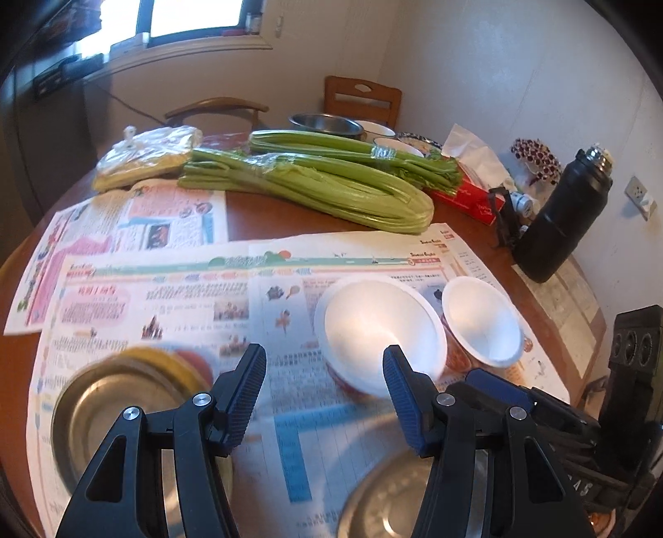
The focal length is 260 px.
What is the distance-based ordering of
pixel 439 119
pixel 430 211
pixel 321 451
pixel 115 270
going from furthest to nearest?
pixel 439 119 > pixel 430 211 > pixel 115 270 > pixel 321 451

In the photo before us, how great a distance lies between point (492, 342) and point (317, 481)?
0.762 feet

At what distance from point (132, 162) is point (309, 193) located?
32.2 cm

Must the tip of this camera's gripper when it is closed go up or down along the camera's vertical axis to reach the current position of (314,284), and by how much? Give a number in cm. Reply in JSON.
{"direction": "up", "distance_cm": 3.4}

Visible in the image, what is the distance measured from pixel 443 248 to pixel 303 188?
0.224m

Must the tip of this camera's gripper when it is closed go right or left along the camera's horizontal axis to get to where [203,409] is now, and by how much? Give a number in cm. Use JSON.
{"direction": "left", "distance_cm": 4.1}

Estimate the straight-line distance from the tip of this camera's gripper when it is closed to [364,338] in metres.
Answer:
0.115

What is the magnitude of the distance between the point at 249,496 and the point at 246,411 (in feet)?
0.398

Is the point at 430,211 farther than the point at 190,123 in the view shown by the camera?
No

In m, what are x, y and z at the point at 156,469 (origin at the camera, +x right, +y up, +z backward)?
(-0.056, -0.061, -0.053)

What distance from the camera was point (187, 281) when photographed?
24.2 cm

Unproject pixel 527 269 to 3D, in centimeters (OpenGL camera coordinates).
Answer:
(37.7, 2.7, -37.3)

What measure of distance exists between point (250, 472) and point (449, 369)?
0.681 feet

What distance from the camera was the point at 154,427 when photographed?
0.198 feet

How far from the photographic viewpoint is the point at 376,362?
0.224 m

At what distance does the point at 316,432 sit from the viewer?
0.176m

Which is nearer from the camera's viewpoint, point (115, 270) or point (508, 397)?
point (508, 397)

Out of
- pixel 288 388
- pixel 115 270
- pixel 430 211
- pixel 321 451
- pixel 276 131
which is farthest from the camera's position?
pixel 276 131

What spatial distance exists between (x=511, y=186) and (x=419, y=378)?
67.5cm

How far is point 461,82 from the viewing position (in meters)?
0.693

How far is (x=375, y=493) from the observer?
147 millimetres

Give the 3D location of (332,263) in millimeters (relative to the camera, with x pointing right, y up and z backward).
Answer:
(6, 23, -294)

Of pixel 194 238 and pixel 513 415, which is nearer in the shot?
pixel 513 415

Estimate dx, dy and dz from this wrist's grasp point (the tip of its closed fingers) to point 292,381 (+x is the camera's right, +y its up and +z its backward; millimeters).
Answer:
(-29, -47, -70)

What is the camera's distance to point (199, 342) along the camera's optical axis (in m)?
0.205

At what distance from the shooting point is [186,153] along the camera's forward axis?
35.1 cm

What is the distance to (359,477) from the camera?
0.512 feet
